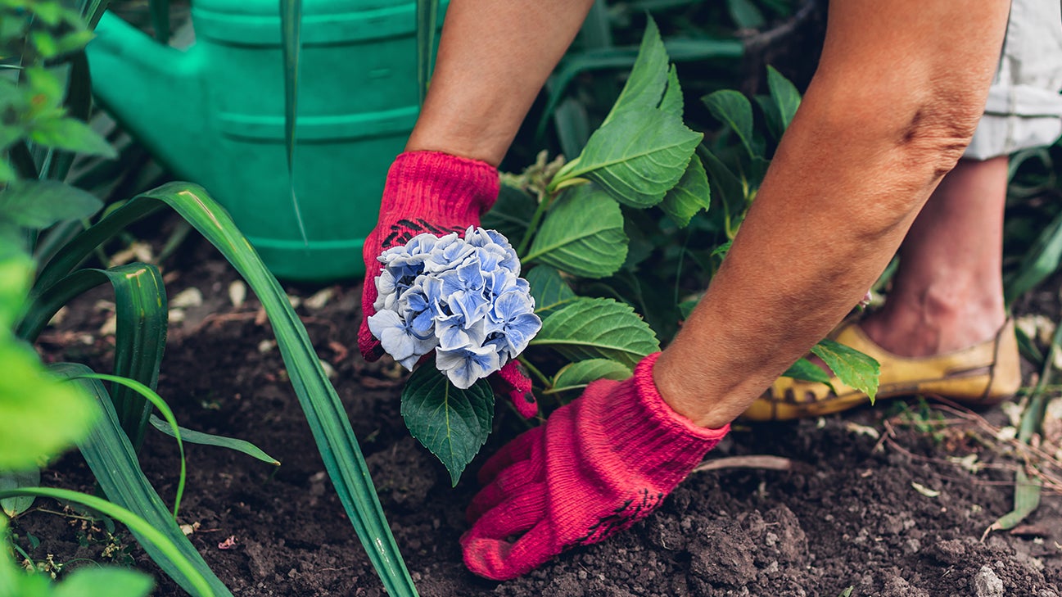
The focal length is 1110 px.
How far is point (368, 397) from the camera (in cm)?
87.9
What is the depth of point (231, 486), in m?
0.76
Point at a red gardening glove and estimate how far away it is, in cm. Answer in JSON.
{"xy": [582, 476], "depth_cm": 69.1}
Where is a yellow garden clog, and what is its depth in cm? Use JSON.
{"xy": [903, 378], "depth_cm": 89.9}
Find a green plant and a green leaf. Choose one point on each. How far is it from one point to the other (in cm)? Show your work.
Green plant: pixel (619, 246), depth ≈ 74.8 cm
Green leaf: pixel (289, 349), depth ≈ 61.8 cm
Gap across the image ≈ 20.5 cm
Depth gap = 74.8 - 61.8 = 13.0 cm
Total distance = √(gap across the image² + depth gap²) = √(20.5² + 13.0²) = 24.3 cm
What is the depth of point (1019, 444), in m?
0.86
